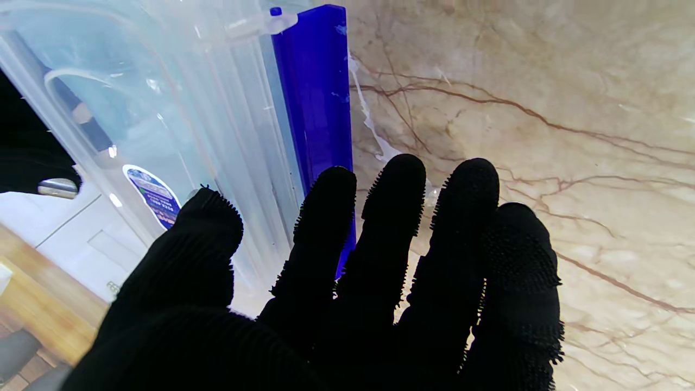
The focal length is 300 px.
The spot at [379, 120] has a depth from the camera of 144 mm.
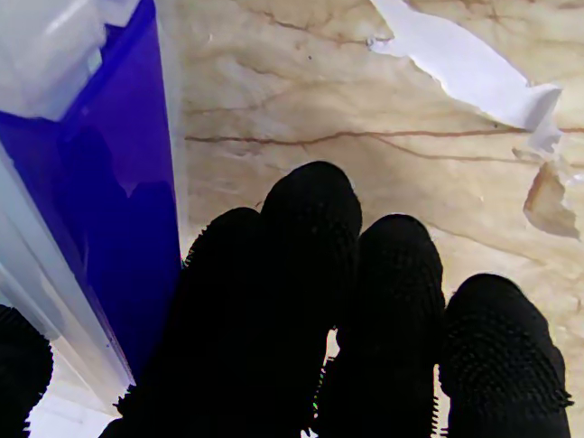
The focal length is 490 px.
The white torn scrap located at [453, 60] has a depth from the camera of 115 mm.
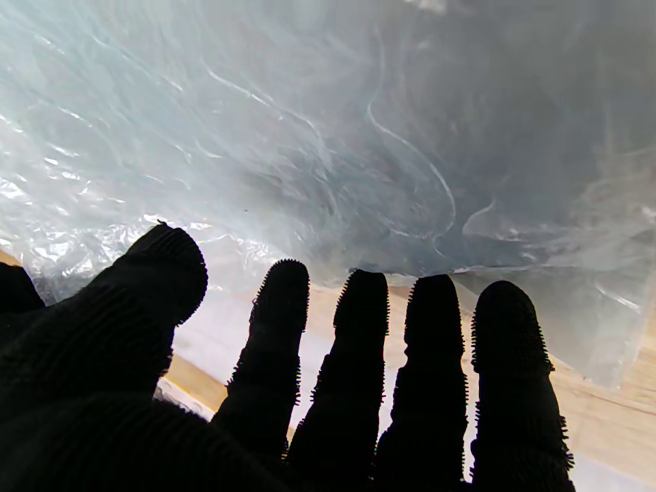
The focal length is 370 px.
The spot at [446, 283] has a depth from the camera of 122 mm.
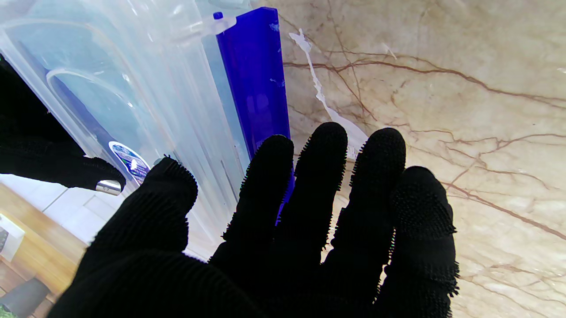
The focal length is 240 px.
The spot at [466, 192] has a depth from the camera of 131 mm.
